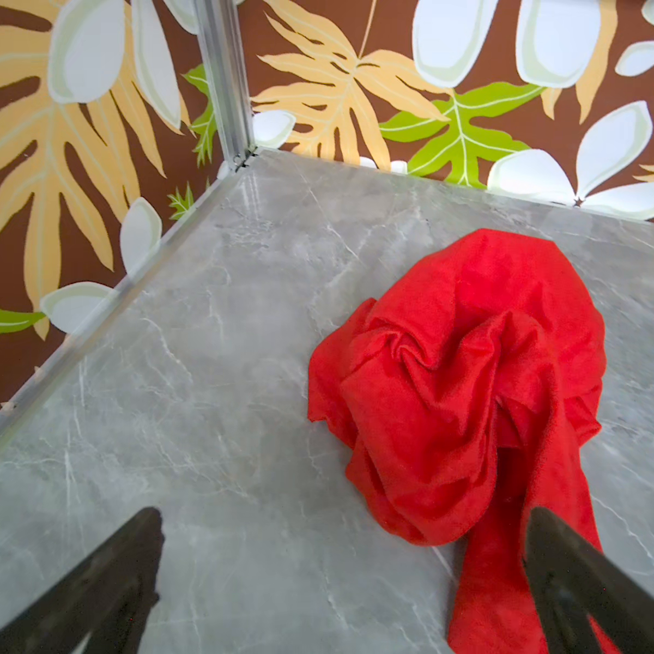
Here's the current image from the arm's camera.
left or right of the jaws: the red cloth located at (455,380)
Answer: Right, I think.
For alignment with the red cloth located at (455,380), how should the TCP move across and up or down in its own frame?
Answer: It's 2.6 inches to the right and 1.3 inches down.
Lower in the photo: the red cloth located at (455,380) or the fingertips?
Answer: The fingertips are lower in the photo.
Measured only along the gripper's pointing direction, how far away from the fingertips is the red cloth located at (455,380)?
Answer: 4.4 inches along the approach axis.
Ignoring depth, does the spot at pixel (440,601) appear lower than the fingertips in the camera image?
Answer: Yes.
